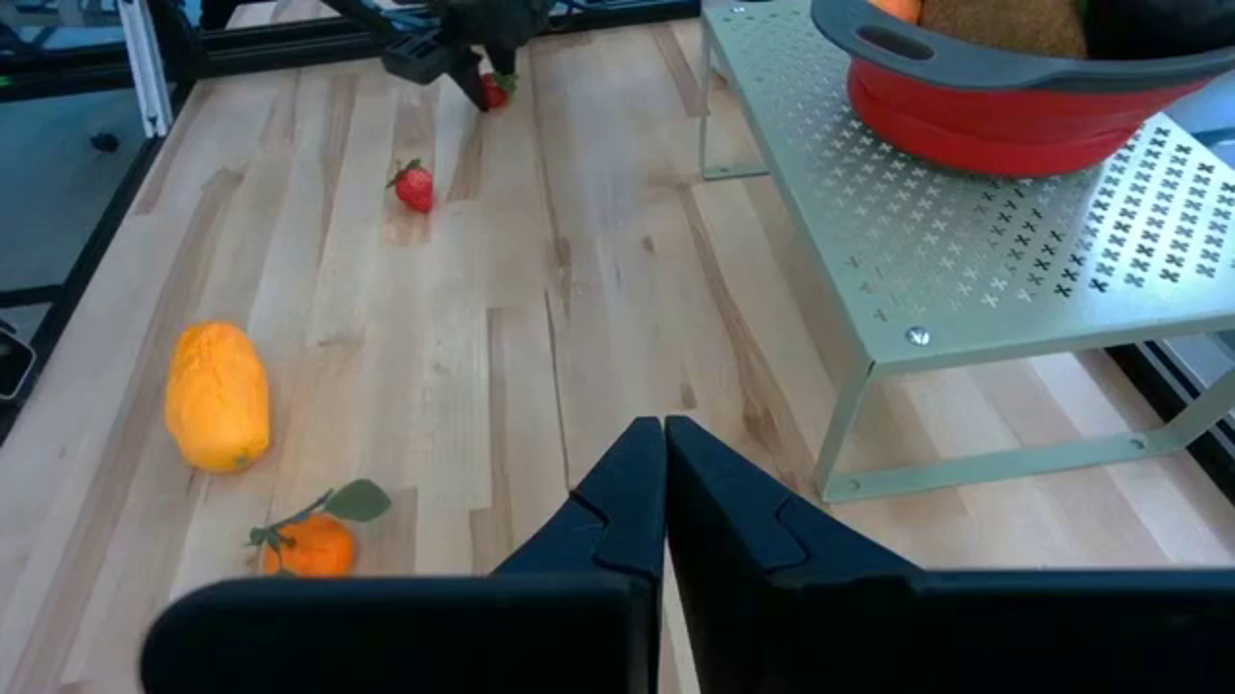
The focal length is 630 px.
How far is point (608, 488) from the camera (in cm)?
7.7
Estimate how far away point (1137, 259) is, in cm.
27.5
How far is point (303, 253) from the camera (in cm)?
50.5
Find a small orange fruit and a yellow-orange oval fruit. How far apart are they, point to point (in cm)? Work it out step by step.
Small orange fruit: at (315, 552), depth: about 32.2 cm
Yellow-orange oval fruit: at (217, 407), depth: about 36.5 cm
Offset in the image plane: about 10.5 cm
Depth offset = 36.5 - 32.2 = 4.3 cm
Straight-line distance = sqrt(offset in the image plane^2 + depth offset^2) = sqrt(10.5^2 + 4.3^2) = 11.3 cm
